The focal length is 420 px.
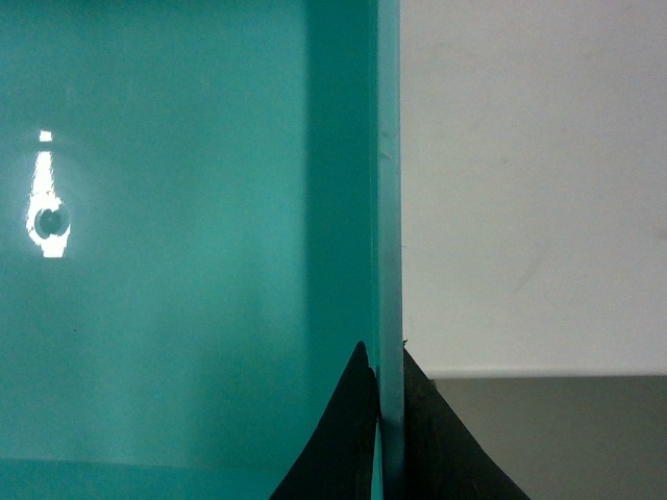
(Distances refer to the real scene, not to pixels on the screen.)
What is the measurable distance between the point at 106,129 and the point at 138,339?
0.095 m

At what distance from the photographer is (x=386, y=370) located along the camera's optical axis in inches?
3.16

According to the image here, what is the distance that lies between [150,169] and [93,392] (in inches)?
4.11

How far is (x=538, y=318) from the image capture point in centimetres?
23.8

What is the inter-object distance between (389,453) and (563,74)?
0.247 meters

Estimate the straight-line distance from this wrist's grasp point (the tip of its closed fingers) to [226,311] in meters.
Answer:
0.102

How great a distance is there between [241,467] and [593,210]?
0.749 feet

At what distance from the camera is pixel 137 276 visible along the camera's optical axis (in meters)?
0.186

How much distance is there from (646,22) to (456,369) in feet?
0.748

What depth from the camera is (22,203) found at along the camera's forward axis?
0.188 metres

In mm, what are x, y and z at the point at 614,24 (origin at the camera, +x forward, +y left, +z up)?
(241, -157, 136)

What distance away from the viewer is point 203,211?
0.184 meters

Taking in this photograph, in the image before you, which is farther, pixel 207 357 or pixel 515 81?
pixel 515 81

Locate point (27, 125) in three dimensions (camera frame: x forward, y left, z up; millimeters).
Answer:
(187, 143, 61)

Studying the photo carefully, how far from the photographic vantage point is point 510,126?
0.791 ft

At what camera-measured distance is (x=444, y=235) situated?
0.241 m

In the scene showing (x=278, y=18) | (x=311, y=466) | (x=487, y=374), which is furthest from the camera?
(x=487, y=374)

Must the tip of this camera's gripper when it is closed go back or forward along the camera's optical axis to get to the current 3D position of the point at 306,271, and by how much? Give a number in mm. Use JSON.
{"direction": "forward", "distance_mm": 80}

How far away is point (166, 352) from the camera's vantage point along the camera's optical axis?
0.609 ft

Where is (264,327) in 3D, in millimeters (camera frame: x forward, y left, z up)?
(182, 34, -30)

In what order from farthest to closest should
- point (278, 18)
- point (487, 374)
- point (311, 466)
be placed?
point (487, 374), point (278, 18), point (311, 466)

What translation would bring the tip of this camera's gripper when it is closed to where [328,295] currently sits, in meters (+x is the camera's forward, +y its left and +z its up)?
(0.081, 0.015, 0.007)

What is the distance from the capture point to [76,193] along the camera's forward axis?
18.7 centimetres

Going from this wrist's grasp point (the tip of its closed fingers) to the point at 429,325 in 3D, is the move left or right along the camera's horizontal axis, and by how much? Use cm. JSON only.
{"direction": "right", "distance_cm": 4.1}

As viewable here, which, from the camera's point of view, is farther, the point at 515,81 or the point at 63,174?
the point at 515,81

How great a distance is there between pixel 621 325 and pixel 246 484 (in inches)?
8.55
